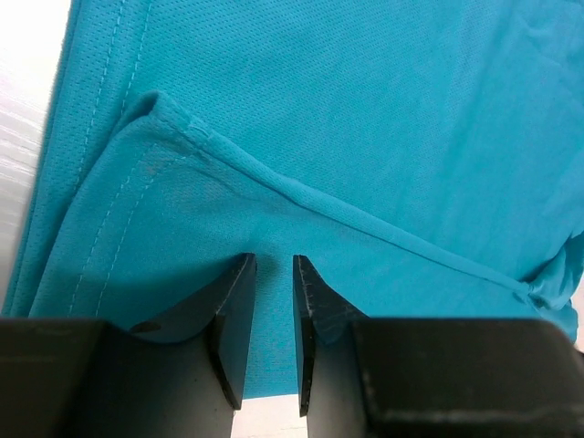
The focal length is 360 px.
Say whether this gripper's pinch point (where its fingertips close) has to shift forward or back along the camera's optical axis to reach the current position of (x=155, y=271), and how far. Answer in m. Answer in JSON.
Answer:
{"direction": "back", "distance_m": 0.023}

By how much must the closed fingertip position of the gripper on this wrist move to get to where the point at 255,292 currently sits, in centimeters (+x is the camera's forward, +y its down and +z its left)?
(-0.1, 1.2, 0.7)

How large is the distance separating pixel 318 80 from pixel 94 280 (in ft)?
0.367

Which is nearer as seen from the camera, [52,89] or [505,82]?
[52,89]

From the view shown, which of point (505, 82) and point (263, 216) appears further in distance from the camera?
point (505, 82)

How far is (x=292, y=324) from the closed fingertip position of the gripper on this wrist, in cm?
3.9

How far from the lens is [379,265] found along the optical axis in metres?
0.194

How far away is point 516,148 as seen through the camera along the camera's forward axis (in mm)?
224

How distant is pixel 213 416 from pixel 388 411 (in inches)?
2.17

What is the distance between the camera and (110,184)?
11.1 cm

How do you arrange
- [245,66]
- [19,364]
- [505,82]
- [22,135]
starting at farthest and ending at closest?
[505,82], [245,66], [22,135], [19,364]

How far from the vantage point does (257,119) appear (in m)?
0.134

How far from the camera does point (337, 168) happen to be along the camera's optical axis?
162 millimetres

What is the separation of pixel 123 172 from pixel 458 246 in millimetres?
199

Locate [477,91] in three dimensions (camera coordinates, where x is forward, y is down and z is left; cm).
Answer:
(19.2, -7.1, -10.4)

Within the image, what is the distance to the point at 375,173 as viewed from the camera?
0.174 meters

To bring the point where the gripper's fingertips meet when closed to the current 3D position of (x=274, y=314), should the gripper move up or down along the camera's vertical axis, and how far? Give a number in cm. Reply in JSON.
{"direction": "down", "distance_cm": 2.5}

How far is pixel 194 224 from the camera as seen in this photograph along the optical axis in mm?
129

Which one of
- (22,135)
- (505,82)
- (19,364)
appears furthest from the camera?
(505,82)

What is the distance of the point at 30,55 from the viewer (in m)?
0.093

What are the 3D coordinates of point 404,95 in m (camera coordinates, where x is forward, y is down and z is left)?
(0.169, -0.060, -0.057)

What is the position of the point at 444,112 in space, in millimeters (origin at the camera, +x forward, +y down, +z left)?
(184, -57, -83)

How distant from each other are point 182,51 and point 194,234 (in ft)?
0.201

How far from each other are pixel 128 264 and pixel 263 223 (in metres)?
0.053

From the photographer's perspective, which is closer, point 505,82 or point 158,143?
point 158,143

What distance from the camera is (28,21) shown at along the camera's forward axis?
0.300 ft

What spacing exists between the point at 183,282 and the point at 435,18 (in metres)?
0.161
